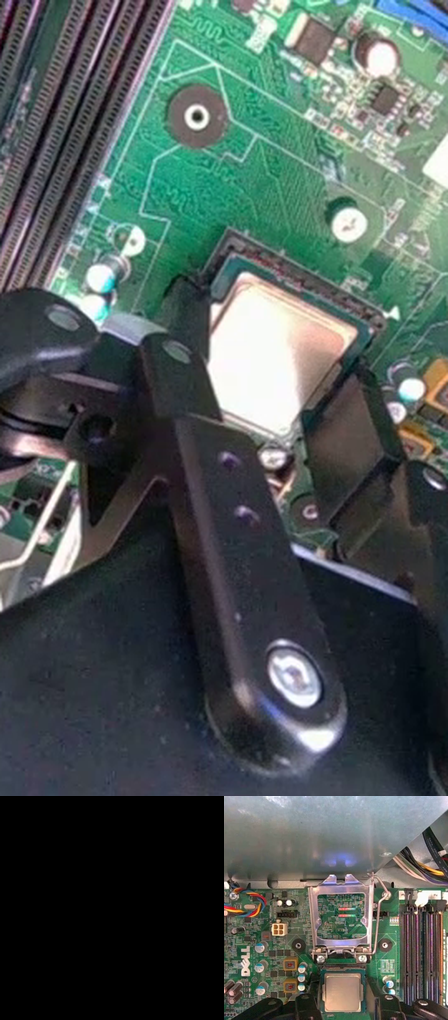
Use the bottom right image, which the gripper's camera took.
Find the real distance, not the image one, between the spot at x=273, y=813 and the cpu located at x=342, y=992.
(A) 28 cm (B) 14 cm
B
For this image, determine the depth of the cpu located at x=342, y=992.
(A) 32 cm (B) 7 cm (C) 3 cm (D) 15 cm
D
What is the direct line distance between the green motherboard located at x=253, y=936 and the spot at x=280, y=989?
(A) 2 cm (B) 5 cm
B
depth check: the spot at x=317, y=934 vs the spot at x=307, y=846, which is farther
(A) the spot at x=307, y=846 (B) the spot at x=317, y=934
B
